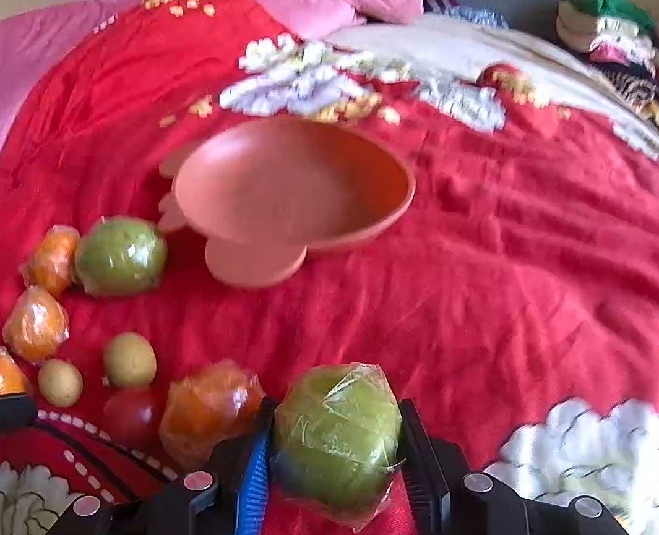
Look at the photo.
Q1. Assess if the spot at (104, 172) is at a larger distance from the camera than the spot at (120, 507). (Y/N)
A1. Y.

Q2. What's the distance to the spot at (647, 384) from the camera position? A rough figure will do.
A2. 127 mm.

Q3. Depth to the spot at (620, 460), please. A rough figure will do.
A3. 104 mm.

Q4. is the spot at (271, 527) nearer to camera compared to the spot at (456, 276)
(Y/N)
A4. Y.

